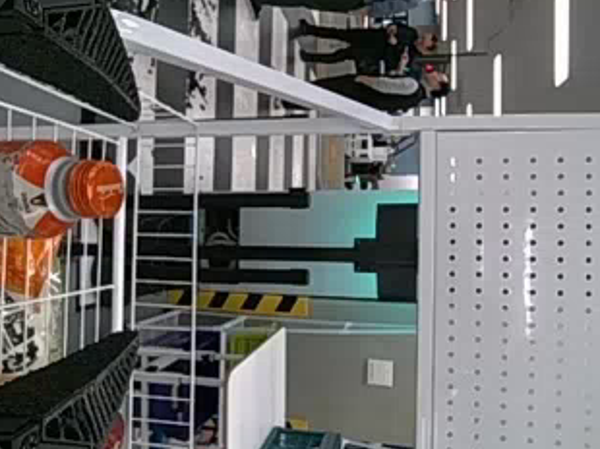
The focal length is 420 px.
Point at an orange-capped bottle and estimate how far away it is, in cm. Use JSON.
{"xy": [28, 188], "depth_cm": 26.0}
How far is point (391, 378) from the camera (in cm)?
204.8
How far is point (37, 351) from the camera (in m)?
0.511
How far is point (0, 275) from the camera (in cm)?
46.9
